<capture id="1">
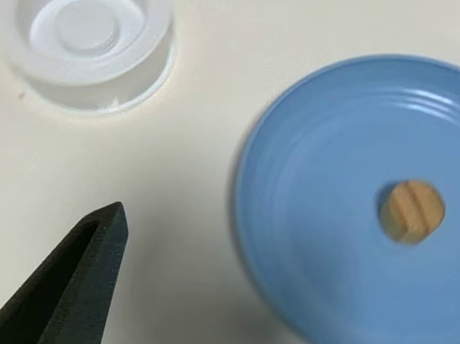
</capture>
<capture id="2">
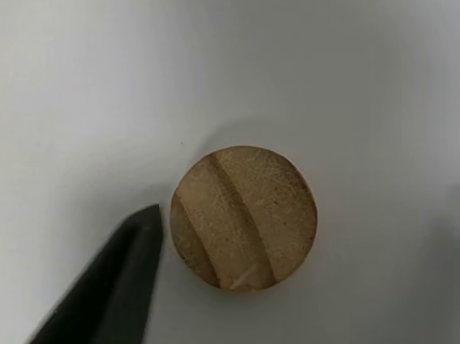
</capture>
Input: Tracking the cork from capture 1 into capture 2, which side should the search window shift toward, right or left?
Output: Left.
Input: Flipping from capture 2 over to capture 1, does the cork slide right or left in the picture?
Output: Right.
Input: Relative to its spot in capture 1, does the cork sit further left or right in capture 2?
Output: Left.
